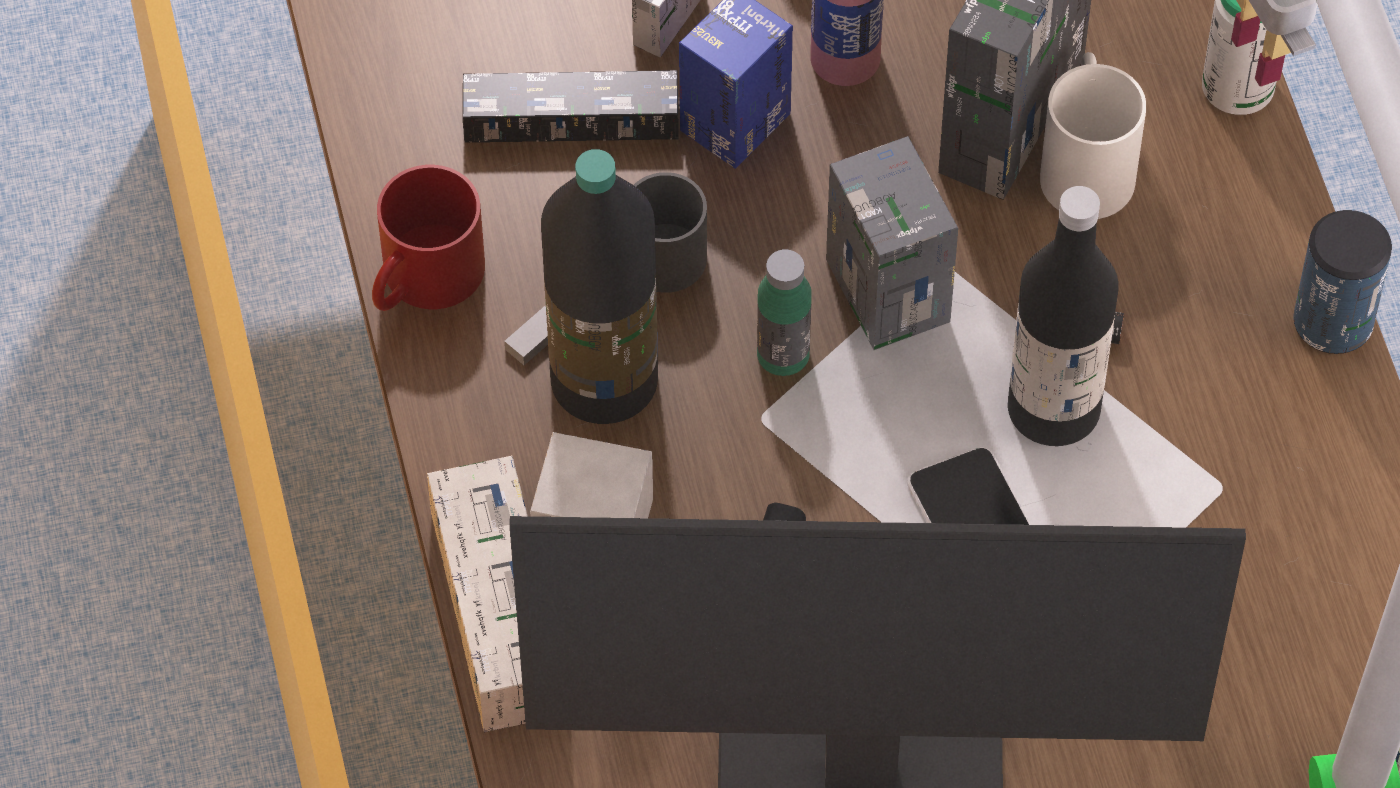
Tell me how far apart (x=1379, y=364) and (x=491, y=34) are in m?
0.806

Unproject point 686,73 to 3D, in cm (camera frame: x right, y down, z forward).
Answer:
(-1.1, -26.5, 369.8)

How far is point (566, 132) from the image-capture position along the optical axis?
3762 mm

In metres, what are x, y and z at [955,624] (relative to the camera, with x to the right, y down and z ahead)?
(0.183, 0.165, 3.198)

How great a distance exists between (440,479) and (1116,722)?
58.0 cm

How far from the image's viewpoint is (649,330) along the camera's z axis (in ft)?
11.650

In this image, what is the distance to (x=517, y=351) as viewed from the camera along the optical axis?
11.981ft

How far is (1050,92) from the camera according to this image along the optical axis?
3.663 m

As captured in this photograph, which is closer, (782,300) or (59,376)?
(782,300)

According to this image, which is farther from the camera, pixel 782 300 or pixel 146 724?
pixel 146 724

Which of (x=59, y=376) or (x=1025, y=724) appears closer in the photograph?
(x=1025, y=724)

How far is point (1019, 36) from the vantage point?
11.725 feet

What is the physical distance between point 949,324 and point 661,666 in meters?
0.540

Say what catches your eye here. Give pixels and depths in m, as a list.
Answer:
- block [529, 338]: 3.658 m
- mug [1093, 134]: 3.760 m

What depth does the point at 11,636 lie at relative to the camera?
4238 mm

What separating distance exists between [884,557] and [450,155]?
799mm

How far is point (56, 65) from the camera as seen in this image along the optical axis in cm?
457.6

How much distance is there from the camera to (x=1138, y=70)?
3.810 metres
